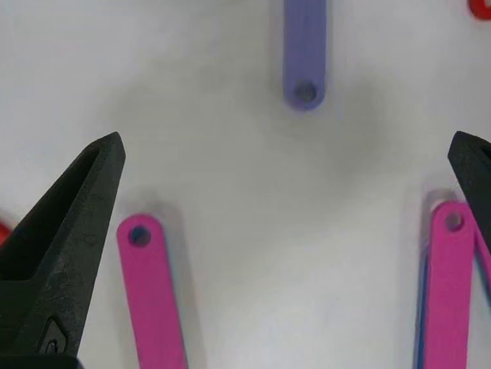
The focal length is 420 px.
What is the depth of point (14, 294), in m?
0.070
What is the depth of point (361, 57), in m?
0.193
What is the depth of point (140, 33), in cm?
18.4
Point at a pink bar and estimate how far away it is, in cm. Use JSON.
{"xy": [148, 279], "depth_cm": 18.1}
